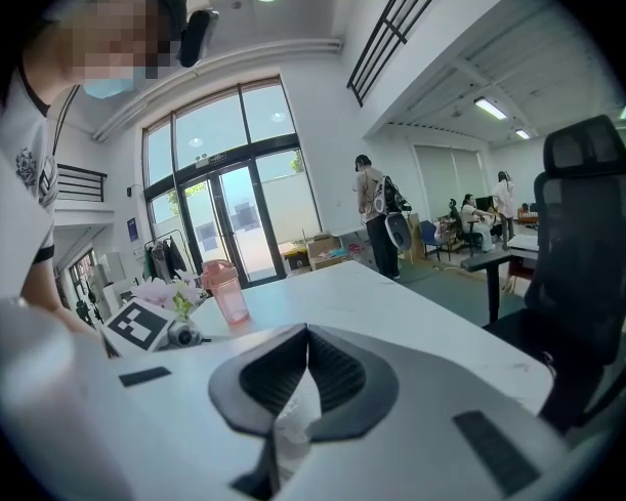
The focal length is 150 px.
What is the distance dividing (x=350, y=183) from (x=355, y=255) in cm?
134.8

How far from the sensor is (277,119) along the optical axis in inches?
94.16

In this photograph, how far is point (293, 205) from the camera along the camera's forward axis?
2764mm

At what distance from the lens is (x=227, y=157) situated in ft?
7.755

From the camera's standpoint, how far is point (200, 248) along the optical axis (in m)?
2.615

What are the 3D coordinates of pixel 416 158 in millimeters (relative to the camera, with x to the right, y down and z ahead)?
(2071, -1844, 2501)

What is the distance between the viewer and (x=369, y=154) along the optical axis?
245.3 centimetres

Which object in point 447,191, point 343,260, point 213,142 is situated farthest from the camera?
point 447,191

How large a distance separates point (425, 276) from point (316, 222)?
6.527 feet

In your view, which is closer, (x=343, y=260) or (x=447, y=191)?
(x=343, y=260)

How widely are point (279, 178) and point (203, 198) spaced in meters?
1.496

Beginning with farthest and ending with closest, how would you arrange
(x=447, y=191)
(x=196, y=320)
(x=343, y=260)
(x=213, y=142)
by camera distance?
(x=447, y=191)
(x=213, y=142)
(x=343, y=260)
(x=196, y=320)

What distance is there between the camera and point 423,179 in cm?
260.7

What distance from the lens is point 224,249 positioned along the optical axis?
8.853 ft

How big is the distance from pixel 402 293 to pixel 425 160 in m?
3.668

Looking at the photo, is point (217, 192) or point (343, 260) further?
point (217, 192)

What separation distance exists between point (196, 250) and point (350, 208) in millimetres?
2995

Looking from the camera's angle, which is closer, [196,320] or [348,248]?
[196,320]

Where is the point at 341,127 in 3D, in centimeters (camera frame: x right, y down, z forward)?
(52.0, -220.4, 232.9)

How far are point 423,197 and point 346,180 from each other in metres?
1.656

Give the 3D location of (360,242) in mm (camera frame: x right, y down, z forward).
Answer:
(702, -123, 2254)

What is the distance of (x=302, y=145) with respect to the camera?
2361mm

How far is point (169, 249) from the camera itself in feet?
7.040
